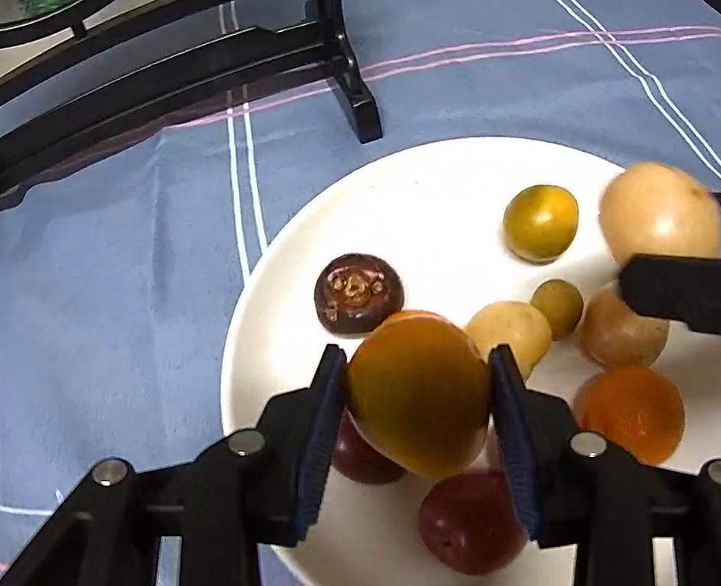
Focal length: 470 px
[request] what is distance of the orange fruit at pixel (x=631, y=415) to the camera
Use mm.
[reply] 151 mm
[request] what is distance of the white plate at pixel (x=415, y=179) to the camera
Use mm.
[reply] 242 mm
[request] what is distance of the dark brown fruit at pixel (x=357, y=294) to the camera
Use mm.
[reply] 210 mm
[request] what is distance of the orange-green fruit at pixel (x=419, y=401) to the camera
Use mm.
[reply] 107 mm
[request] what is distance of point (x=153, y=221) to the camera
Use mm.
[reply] 278 mm
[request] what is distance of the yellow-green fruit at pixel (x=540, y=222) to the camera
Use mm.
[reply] 208 mm
